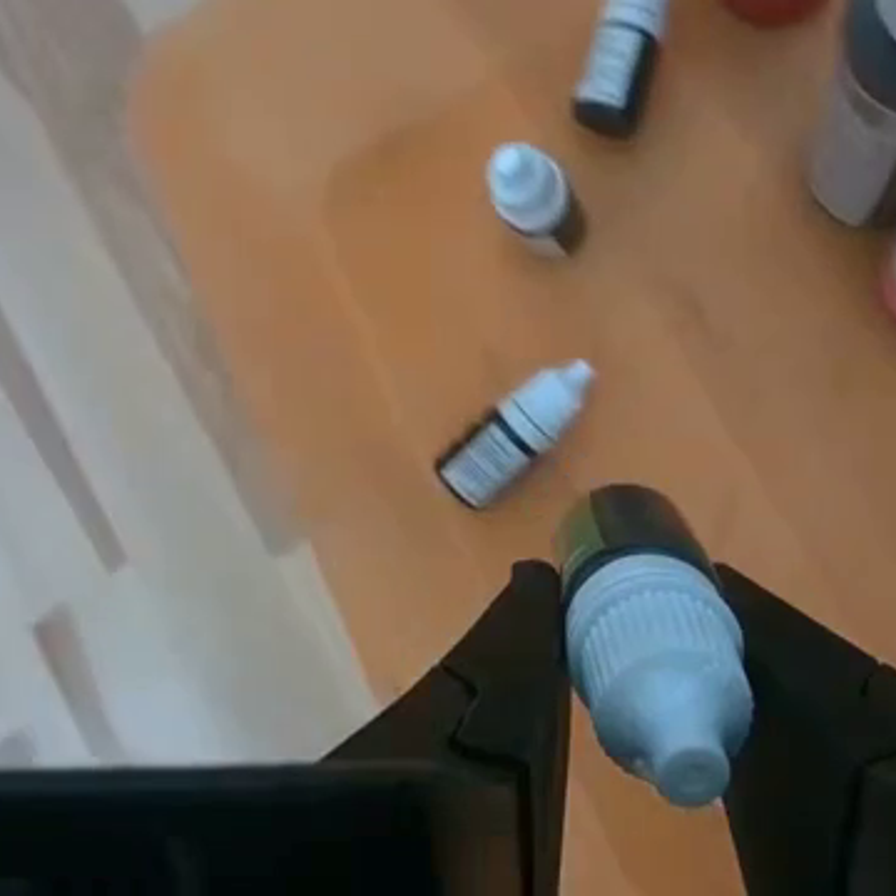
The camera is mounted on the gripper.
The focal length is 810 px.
Input: Cutting a strip off one side of this photo to lose the white cap seen at (653, 625) but keep the tiny bottle seen at (486, 459), which side should I cut, right or left?
Output: Right.
Input: To have a horizontal scan of the image reach the tiny bottle seen at (486, 459) only after the white cap seen at (653, 625), should it begin at the left or right edge?
Output: Right.
